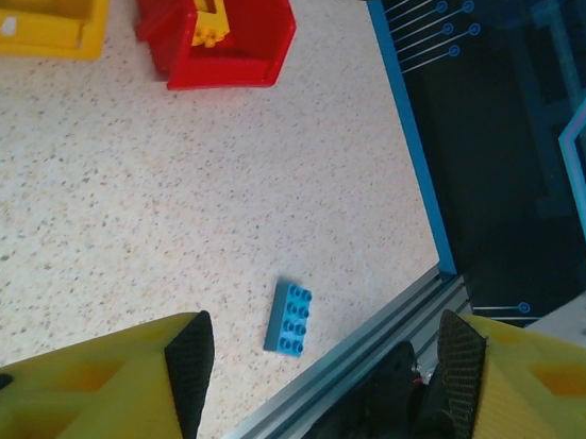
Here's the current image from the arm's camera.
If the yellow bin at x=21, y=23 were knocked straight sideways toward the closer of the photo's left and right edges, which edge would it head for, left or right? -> Left
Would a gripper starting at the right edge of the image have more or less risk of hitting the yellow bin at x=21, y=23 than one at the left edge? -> Less
